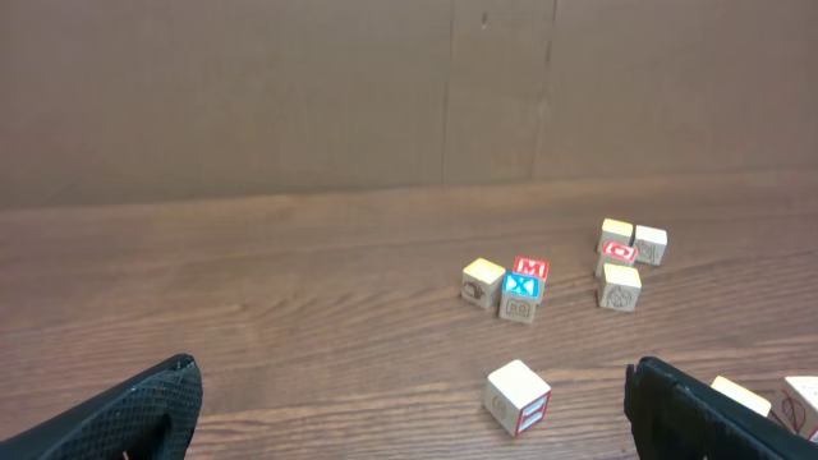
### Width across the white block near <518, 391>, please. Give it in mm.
45 millimeters or so.

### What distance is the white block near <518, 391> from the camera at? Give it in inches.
That's 10.5 inches.

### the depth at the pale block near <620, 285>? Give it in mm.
372 millimeters from the camera.

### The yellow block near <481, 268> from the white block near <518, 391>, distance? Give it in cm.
Estimated: 13.8 centimeters.

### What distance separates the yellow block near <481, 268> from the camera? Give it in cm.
38.8 centimeters from the camera.

